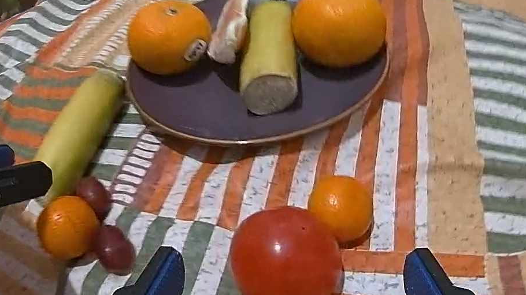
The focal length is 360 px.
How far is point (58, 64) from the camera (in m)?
0.29
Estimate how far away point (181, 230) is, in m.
0.18
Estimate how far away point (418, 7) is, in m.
0.31
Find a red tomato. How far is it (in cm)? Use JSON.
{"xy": [284, 257], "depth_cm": 14.0}
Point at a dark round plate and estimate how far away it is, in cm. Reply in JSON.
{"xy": [197, 104], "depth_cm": 23.6}
